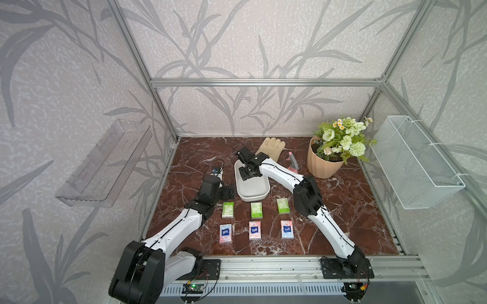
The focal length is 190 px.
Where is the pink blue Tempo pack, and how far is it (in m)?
(225, 230), 0.821 m
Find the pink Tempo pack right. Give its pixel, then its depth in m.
(254, 226), 0.834 m
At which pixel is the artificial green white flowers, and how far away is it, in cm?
(329, 139), 86.0 cm
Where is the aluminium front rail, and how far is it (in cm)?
(259, 270), 76.1 cm
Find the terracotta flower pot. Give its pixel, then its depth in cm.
(321, 168), 91.3 cm
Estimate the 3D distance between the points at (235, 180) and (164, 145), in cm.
53.8
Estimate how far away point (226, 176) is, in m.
1.040
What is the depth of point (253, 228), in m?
0.829
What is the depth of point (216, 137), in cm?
123.4
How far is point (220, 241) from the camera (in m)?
0.797
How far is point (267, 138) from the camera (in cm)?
120.9
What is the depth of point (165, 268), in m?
0.435
